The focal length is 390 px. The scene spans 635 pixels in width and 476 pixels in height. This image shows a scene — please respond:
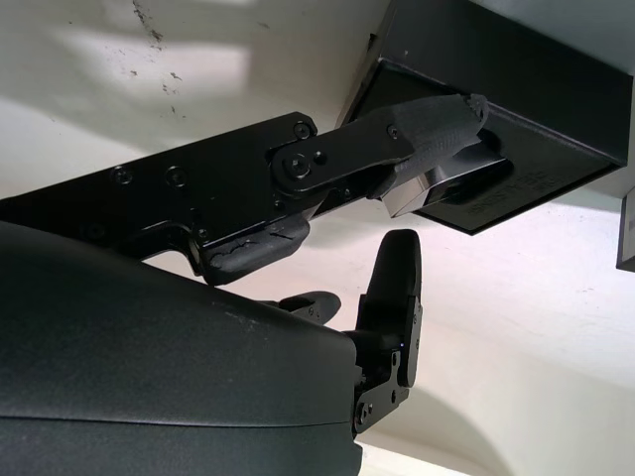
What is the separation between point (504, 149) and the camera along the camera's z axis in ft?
0.425

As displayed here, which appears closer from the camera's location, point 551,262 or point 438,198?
point 438,198

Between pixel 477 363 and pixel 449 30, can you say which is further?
pixel 477 363

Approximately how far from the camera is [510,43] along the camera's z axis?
12.1 cm

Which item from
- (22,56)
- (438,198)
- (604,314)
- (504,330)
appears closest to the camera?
(438,198)

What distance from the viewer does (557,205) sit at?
0.220m

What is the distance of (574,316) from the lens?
406mm

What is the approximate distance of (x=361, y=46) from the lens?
156 mm

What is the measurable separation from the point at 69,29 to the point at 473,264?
0.337 meters

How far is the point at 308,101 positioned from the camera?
0.202 meters

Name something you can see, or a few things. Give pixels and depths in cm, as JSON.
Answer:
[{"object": "box", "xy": [536, 88], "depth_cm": 11.8}]

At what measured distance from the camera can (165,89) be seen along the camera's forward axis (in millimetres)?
233

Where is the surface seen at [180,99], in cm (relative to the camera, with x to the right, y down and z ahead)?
(-9.0, -8.6, 23.9)

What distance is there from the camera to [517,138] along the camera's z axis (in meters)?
0.122

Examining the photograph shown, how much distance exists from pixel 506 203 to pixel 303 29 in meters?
0.110

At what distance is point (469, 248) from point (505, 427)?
836mm

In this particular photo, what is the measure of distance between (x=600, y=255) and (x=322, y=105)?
212 mm

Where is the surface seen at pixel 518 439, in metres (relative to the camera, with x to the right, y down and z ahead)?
(0.470, 0.490, 0.942)
